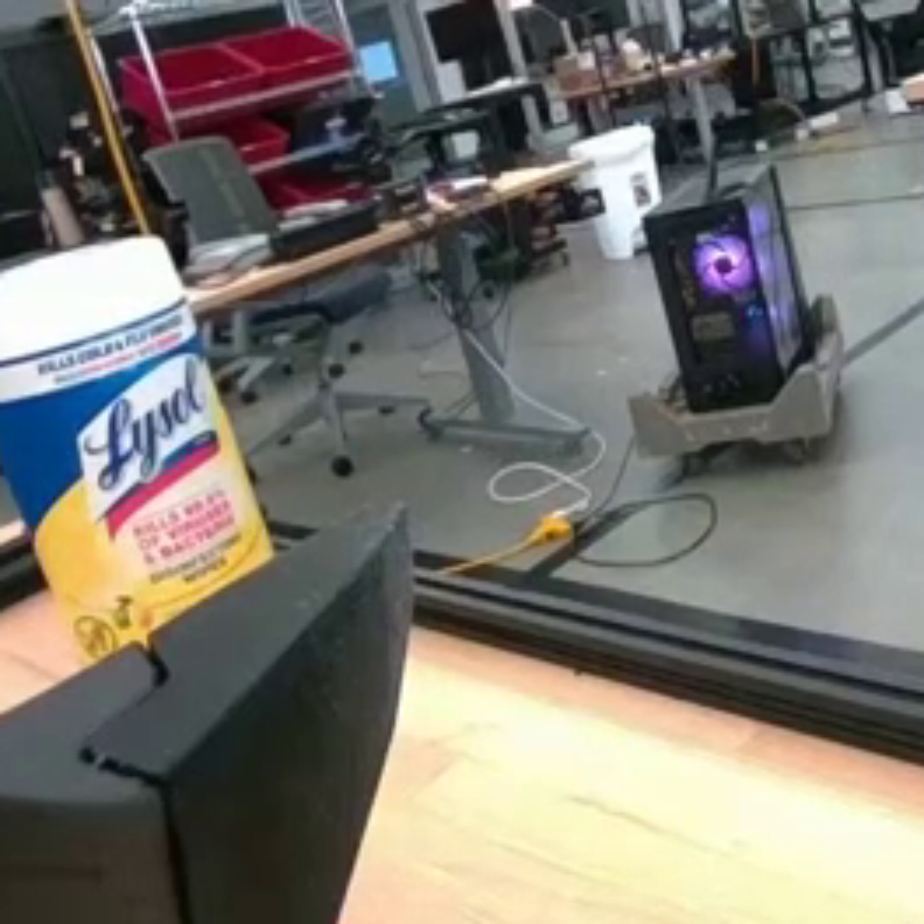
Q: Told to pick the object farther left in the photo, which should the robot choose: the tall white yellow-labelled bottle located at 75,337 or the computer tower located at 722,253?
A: The tall white yellow-labelled bottle.
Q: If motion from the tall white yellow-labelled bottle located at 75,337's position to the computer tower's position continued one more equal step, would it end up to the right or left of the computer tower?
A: Right.
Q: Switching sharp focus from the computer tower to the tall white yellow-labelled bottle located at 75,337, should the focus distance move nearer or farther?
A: Nearer.
